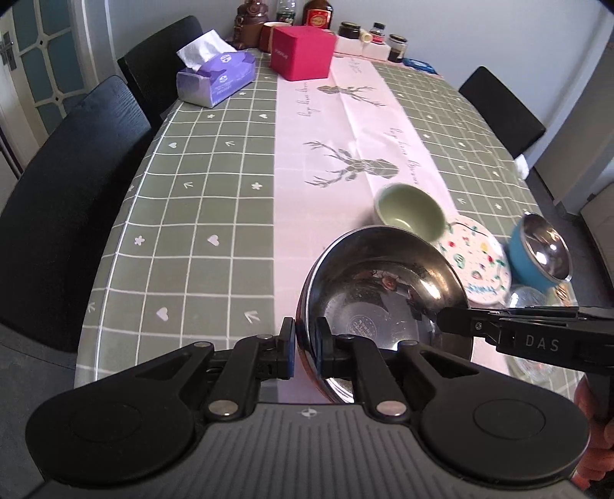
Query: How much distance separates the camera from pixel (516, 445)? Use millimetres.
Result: Roughly 37 millimetres.
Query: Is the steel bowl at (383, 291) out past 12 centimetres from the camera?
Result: yes
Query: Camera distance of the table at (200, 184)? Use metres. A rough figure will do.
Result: That's 0.38 metres.
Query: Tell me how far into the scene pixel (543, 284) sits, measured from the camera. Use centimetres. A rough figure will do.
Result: Approximately 32 centimetres.
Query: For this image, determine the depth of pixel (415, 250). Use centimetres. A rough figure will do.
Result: The camera is 20 centimetres from pixel (415, 250).
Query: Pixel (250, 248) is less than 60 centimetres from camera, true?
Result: yes
